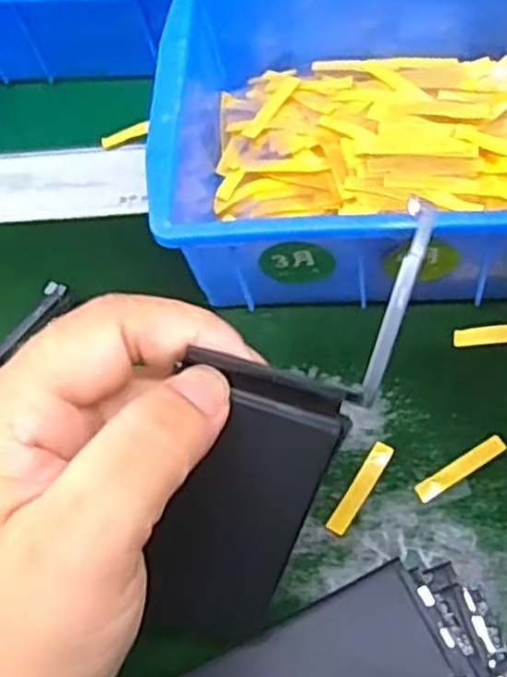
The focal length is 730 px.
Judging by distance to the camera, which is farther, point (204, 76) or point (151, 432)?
point (204, 76)

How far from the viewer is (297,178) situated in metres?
0.316

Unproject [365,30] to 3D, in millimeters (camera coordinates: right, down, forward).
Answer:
(52, -137, 338)

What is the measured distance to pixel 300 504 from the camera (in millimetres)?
192

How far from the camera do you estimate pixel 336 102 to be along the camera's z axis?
32.8 centimetres

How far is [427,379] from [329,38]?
0.535 ft

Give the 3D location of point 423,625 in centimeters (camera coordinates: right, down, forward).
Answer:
(5.6, 9.4, 23.0)

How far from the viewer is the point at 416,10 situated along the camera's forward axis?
328 mm

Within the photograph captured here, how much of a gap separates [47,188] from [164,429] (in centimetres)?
24.2

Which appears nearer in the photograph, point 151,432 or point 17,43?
point 151,432

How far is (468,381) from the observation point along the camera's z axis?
0.289 meters

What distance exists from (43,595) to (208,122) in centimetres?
24.5

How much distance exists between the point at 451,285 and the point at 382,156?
61mm

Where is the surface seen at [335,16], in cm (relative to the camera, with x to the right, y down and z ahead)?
(3.7, -14.0, 33.4)

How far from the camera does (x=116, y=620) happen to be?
0.495 ft

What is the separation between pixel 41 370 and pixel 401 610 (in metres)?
0.143

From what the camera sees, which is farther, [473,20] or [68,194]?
[68,194]

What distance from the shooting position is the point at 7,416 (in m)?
0.160

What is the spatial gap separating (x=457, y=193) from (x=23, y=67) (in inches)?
9.17

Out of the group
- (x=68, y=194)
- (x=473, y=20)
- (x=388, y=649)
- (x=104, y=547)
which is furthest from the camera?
(x=68, y=194)

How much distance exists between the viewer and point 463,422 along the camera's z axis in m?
0.280

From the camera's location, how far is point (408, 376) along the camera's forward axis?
29.4cm

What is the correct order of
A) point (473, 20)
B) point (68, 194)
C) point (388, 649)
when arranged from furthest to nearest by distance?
point (68, 194) → point (473, 20) → point (388, 649)
